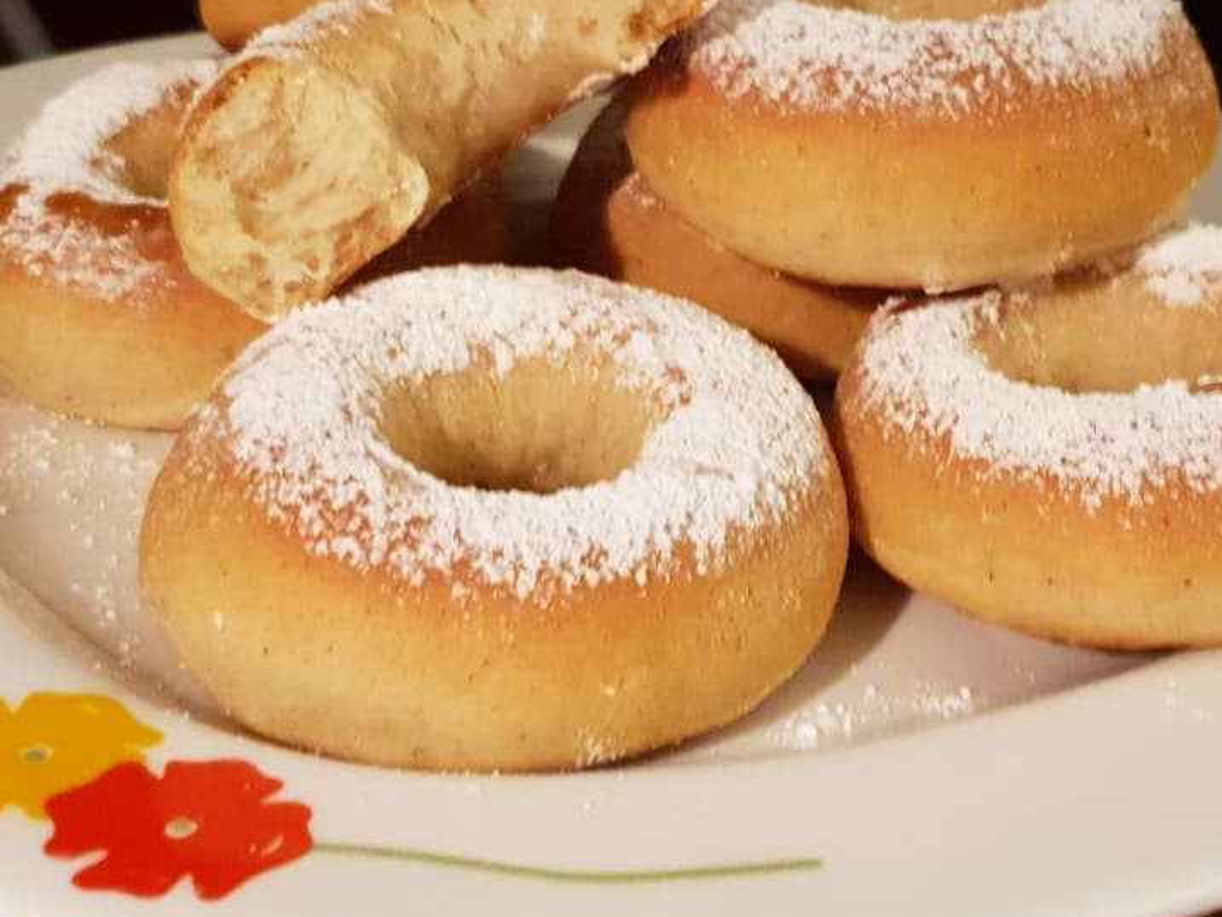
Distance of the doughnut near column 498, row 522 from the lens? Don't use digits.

Thirty-three centimetres.

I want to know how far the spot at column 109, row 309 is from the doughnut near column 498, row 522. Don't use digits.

Nine centimetres.

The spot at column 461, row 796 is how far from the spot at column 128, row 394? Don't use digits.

Eleven centimetres.

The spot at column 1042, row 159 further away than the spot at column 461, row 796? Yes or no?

Yes.

